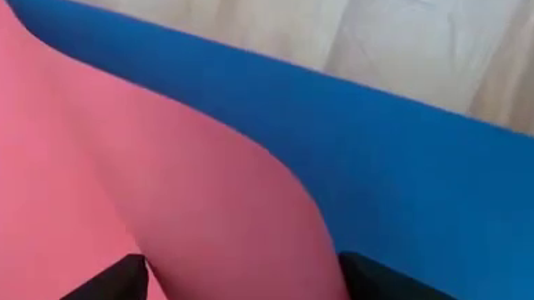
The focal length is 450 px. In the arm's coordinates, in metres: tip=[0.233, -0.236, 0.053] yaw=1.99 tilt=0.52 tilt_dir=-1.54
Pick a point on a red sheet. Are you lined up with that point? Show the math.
Red sheet: pixel (244, 264)
Spot straight below the gripper: (247, 276)
Error right in the picture ≈ 0.001 m
Error up in the picture ≈ 0.004 m
Picture right, in the arm's axes = (cos(yaw), sin(yaw)) = (cos(1.99), sin(1.99)) = (-0.407, 0.913)
Picture up, in the arm's axes = (-sin(yaw), cos(yaw)) = (-0.913, -0.407)
Move = error right * picture right + error up * picture up = 0.001 * (-0.407, 0.913) + 0.004 * (-0.913, -0.407) = (-0.004, -0.001) m
New position = tip + move = (0.233, -0.236) + (-0.004, -0.001) = (0.229, -0.237) m
Distance to move = sqrt((-0.004)^2 + (-0.001)^2) = 0.004 m
Lined up (within 0.02 m)? 0.004 < 0.02, so yes
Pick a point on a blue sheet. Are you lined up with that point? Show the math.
Blue sheet: pixel (451, 181)
Spot straight below the gripper: (247, 276)
Error right in the picture ≈ 0.043 m
Error up in the picture ≈ 0.020 m
Picture right, in the arm's axes = (cos(yaw), sin(yaw)) = (cos(1.99), sin(1.99)) = (-0.407, 0.913)
Picture up, in the arm's axes = (-sin(yaw), cos(yaw)) = (-0.913, -0.407)
Move = error right * picture right + error up * picture up = 0.043 * (-0.407, 0.913) + 0.020 * (-0.913, -0.407) = (-0.036, 0.031) m
New position = tip + move = (0.233, -0.236) + (-0.036, 0.031) = (0.197, -0.205) m
Distance to move = sqrt((-0.036)^2 + 0.031^2) = 0.048 m
Lined up (within 0.02 m)? 0.048 >= 0.02, so no
